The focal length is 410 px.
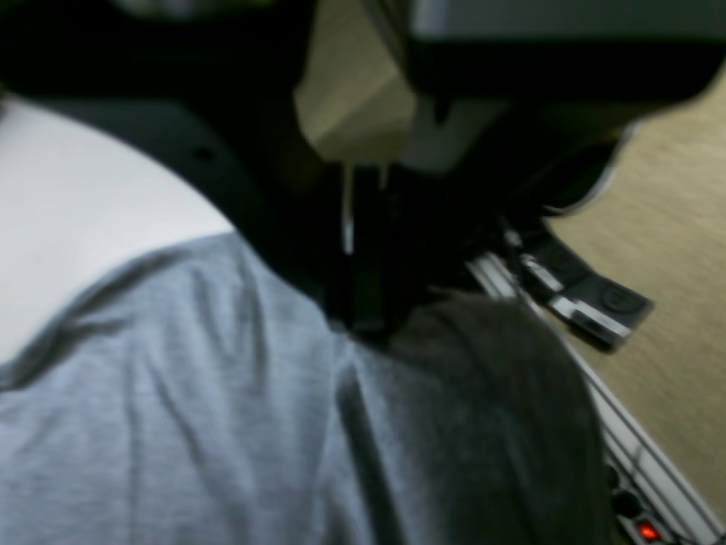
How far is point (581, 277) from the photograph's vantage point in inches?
33.12

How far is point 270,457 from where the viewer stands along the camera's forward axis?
0.615 feet

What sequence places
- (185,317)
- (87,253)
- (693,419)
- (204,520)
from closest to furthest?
(204,520), (185,317), (87,253), (693,419)

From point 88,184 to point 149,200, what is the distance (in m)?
0.146

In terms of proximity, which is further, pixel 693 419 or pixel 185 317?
pixel 693 419

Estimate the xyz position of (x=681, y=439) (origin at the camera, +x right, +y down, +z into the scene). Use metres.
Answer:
(0.505, 0.264, 0.678)

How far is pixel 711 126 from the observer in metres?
0.871

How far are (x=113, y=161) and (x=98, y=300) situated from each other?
206 millimetres

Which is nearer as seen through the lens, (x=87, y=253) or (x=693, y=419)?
(x=87, y=253)

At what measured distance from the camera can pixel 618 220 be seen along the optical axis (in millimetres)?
873

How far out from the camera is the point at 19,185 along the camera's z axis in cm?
59.1

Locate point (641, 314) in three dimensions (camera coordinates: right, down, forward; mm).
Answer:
(499, 75, 768)

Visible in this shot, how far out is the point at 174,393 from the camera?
9.28 inches

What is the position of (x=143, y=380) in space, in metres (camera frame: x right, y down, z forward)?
(-0.135, 0.066, 0.255)

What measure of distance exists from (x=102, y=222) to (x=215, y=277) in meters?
0.205

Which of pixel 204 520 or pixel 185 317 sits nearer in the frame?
pixel 204 520

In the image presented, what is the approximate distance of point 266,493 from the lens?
0.592ft

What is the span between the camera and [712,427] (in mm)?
665

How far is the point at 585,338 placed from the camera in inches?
31.60

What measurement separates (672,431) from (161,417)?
781 millimetres

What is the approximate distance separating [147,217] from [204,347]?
0.560 ft

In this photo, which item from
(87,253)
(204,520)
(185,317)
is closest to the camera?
(204,520)

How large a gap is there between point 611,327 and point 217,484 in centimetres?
78.1
